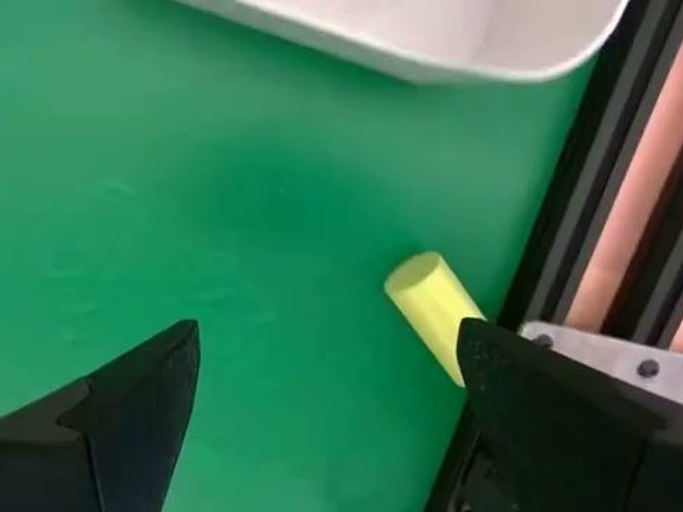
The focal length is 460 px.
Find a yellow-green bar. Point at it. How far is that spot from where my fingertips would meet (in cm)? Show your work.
Where the fingertips would meet: at (327, 336), depth ≈ 10.9 cm
Yellow-green bar: at (434, 313), depth ≈ 21.2 cm
Forward = object depth - fingertip depth = 21.2 - 10.9 = 10.3 cm
Right of the fingertips ≈ 6.0 cm
Down from the fingertips ≈ 0.7 cm
Distance = √(forward² + right² + down²) = √(10.3² + 6.0² + 0.7²) = 11.9 cm
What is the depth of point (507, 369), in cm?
8.5
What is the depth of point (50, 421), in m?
0.060
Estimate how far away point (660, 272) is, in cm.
22.0
